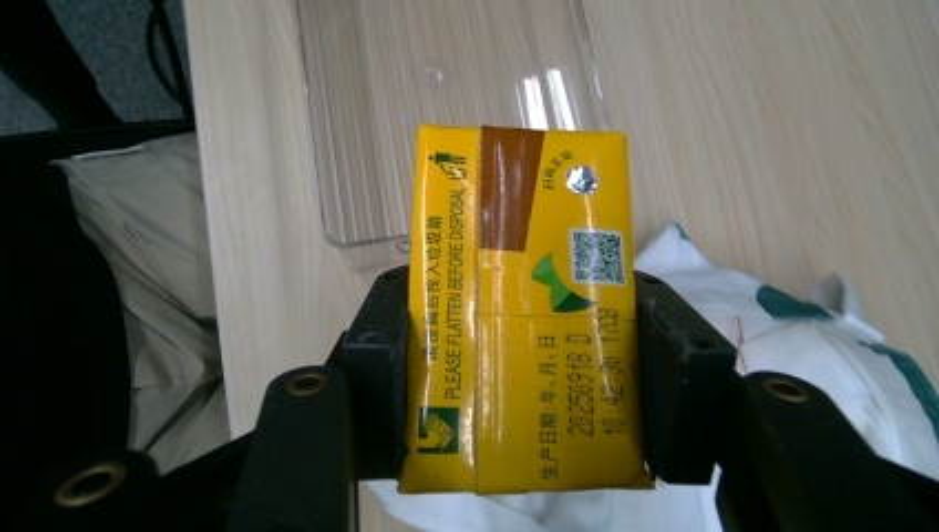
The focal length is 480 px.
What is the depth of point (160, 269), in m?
0.370
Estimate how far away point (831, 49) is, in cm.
38.4
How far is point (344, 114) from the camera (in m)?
0.320
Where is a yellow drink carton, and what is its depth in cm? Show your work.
Pixel: (521, 309)
Endpoints: (408, 309), (634, 309)
Span in the image = 634 − 408 = 226 px
Real span ≈ 3.9 cm
Distance = focal length × real span / span in the image = 480 × 3.9 / 226 = 8.3 cm
